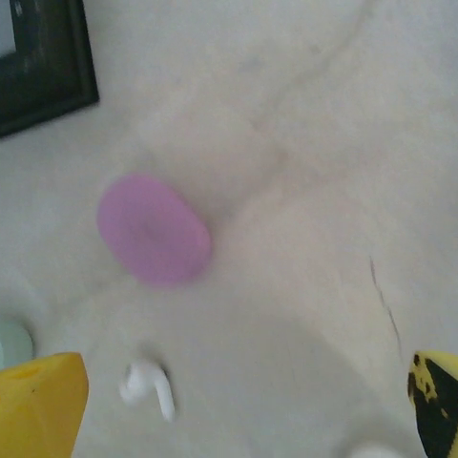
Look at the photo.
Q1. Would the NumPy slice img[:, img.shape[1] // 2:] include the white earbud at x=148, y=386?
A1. No

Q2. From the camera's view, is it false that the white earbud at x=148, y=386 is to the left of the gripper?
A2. No

